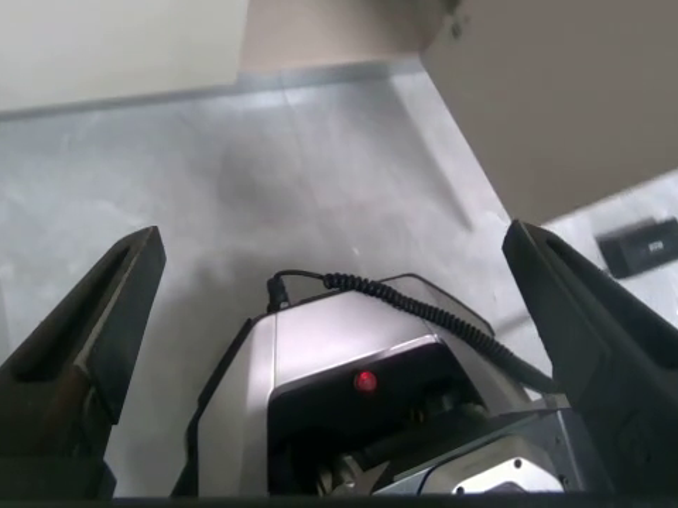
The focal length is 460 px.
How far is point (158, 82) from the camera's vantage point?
0.693 meters

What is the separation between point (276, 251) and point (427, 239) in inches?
12.45

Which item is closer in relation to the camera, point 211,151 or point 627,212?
point 211,151

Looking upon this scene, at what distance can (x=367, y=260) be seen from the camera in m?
0.900

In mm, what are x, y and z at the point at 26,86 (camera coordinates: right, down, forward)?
(-433, -232, 600)

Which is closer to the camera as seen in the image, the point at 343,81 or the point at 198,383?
the point at 198,383

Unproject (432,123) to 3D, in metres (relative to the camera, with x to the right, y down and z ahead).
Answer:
(0.204, -0.287, 1.030)

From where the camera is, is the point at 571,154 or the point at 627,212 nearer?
the point at 571,154

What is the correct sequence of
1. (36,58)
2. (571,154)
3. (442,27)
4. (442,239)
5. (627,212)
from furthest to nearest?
(627,212)
(442,239)
(442,27)
(571,154)
(36,58)

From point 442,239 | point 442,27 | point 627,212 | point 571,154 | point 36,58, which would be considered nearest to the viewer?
point 36,58

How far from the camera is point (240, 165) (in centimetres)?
86.1

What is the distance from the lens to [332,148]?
935mm

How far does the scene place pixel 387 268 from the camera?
35.66 inches

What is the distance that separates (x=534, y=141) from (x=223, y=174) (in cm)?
53.6

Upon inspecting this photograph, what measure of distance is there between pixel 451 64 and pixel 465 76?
41mm

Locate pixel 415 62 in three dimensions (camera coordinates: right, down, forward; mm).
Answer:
(149, -376, 917)

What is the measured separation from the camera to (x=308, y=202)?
89.0 cm

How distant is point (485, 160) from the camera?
2.859 ft

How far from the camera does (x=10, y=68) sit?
558mm

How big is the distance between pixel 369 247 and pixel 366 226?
0.144 ft

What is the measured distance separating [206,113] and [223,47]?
21.0 cm

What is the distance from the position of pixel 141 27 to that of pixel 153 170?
28.1 cm

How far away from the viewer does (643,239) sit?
1.072m
